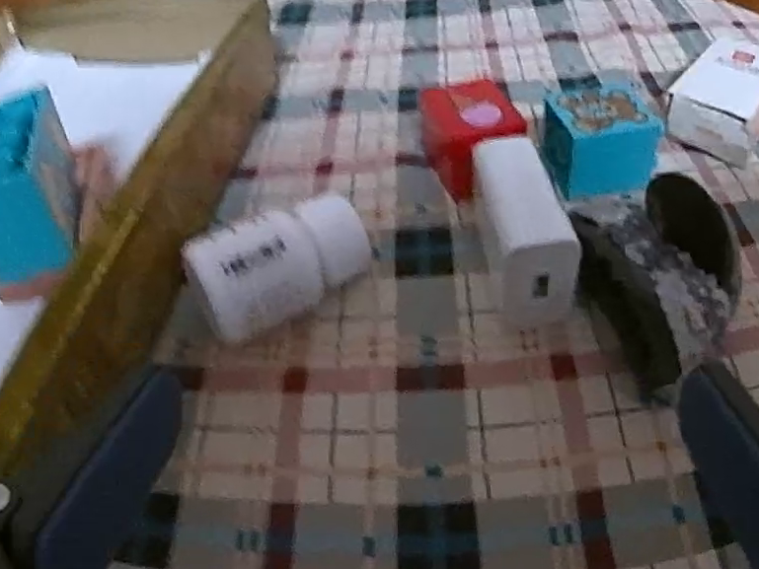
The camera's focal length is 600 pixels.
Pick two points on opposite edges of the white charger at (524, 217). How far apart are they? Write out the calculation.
Real size ≈ 6.3 cm
Edges: (505, 137), (551, 322)
Size in pixels = √((551 − 505)² + (322 − 137)²) = 191 px
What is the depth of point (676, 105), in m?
0.25
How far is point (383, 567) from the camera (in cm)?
13.3
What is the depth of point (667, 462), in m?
0.15
